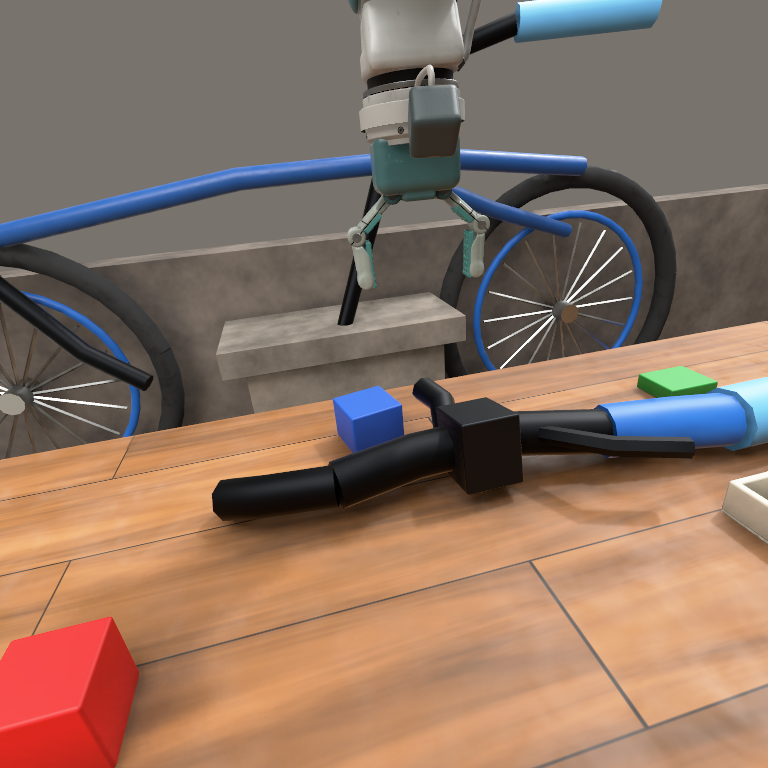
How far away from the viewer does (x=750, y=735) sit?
21.4 centimetres

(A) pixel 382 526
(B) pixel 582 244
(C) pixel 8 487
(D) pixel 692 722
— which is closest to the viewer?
(D) pixel 692 722

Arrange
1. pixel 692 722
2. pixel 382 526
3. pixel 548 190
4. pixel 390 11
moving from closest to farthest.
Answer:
1. pixel 692 722
2. pixel 390 11
3. pixel 382 526
4. pixel 548 190

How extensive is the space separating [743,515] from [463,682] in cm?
24.1

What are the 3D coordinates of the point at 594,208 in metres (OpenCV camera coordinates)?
(0.778, -0.648, 1.672)

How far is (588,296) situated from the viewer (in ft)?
5.925

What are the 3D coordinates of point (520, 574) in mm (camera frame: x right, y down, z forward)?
(93, 130, 308)

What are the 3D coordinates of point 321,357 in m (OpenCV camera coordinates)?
(-0.178, -0.076, 1.292)

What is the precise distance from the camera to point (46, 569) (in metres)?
0.349

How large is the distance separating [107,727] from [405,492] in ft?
0.802

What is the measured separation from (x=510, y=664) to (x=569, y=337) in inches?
70.29

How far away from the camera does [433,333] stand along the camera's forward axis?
52.96 inches

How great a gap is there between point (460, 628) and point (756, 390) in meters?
0.334

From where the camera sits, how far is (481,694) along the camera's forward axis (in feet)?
0.789

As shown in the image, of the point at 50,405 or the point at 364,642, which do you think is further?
the point at 50,405

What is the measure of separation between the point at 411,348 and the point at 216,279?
669mm

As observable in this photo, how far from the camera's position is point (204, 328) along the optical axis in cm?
150.4

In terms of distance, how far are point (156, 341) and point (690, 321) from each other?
2121 millimetres

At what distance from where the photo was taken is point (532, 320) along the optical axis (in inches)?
70.42

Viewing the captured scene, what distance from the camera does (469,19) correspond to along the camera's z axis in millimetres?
287

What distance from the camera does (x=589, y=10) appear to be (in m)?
0.928
